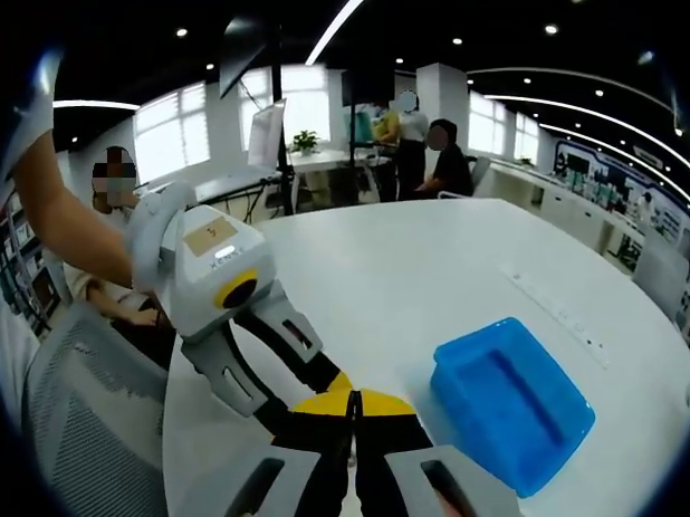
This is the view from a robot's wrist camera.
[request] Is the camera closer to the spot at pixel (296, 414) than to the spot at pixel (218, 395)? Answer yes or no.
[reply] yes
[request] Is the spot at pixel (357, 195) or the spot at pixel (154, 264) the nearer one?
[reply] spot at pixel (154, 264)
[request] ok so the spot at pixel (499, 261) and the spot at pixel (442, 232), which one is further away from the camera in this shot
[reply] spot at pixel (442, 232)
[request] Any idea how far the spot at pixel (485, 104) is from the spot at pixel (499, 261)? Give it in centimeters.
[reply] 555.2
